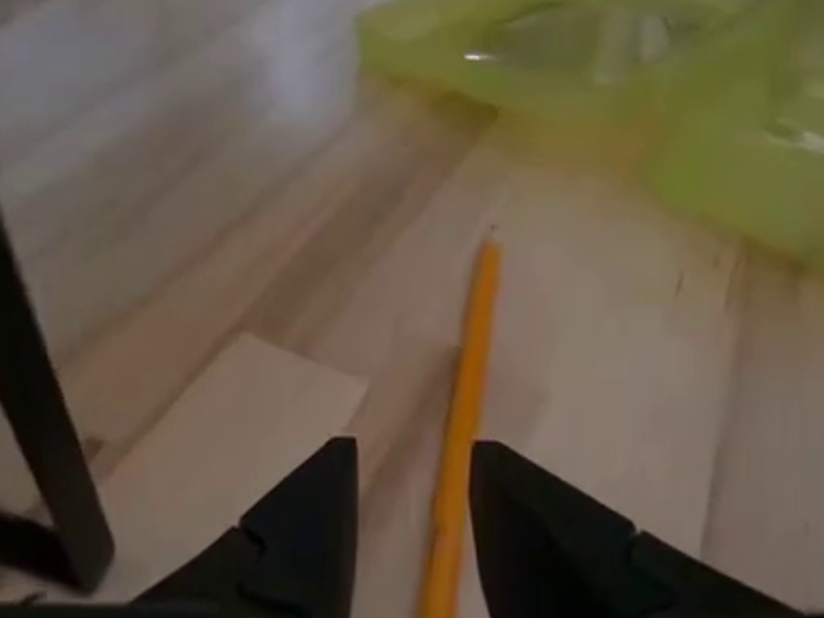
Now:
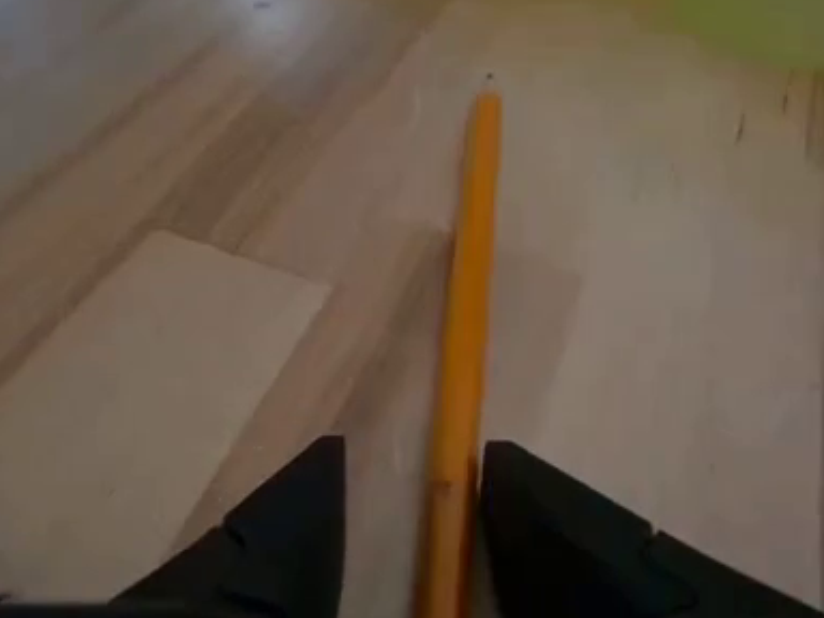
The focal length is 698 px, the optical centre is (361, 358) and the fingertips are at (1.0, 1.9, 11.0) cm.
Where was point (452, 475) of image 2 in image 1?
[449, 523]
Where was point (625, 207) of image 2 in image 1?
[587, 338]
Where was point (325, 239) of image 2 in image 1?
[365, 347]
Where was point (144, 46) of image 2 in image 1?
[232, 181]
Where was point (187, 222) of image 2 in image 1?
[266, 327]
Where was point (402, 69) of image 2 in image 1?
[426, 213]
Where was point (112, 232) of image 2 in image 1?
[214, 331]
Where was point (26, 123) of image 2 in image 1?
[149, 239]
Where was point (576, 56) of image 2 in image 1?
[562, 212]
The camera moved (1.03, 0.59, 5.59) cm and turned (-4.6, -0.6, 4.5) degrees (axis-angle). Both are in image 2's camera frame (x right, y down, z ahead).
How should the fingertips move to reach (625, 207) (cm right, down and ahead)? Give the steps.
In image 1: (587, 338)
Lens distortion: small
Corrected for the turn = (587, 338) rotated by (4.6, 0.6, -4.5) degrees = (592, 263)
Shift in y = 263 - 207 = 56 px
Pixels from centre = 263 - 358 = -95 px
Depth = (focal length * move down - pixels from centre * move ahead) / shift = (698 * 0.59 - (-95) * 5.59) / 56 = (411.82 - (-531.05)) / 56 = 942.87 / 56 = 16.8 cm
Right of the camera = (x - centre x) * depth / focal length = (625 - 361) * 16.8 / 698 = 6.4 cm
Down from the camera = (y - centre y) * depth / focal length = (207 - 358) * 16.8 / 698 = -3.6 cm
Offset = (right, down, depth) - fingertips = (6.4, -3.6, 16.8) - (1.0, 1.9, 11.0) = (5.4, -5.5, 5.8) cm
Between the fingers? no
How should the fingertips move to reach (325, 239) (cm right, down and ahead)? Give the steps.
In image 1: (365, 347)
Lens distortion: small
Corrected for the turn = (365, 347) rotated by (4.6, 0.6, -4.5) degrees = (369, 290)
Shift in y = 290 - 239 = 51 px
Pixels from centre = 290 - 358 = -68 px
Depth = (focal length * move down - pixels from centre * move ahead) / shift = (698 * 0.59 - (-68) * 5.59) / 51 = (411.82 - (-380.12)) / 51 = 791.94 / 51 = 15.5 cm
Right of the camera = (x - centre x) * depth / focal length = (325 - 361) * 15.5 / 698 = -0.8 cm
Down from the camera = (y - centre y) * depth / focal length = (239 - 358) * 15.5 / 698 = -2.6 cm
Offset = (right, down, depth) - fingertips = (-0.8, -2.6, 15.5) - (1.0, 1.9, 11.0) = (-1.8, -4.5, 4.5) cm
Between the fingers? no
